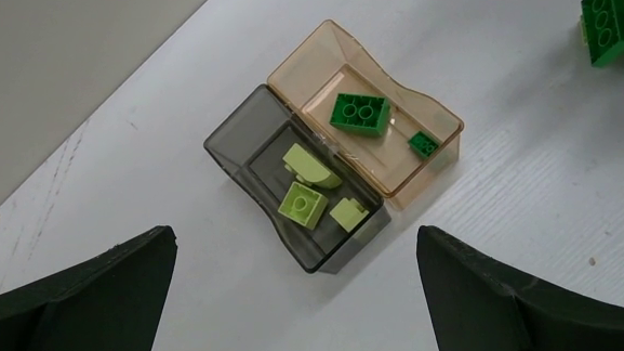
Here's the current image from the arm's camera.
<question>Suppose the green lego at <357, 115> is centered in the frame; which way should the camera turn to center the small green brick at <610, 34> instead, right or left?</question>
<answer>right</answer>
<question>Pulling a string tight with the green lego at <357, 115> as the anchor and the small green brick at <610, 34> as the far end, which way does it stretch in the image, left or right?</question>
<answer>right</answer>
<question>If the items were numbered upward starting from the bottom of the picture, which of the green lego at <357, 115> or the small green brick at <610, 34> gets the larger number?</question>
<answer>the small green brick</answer>
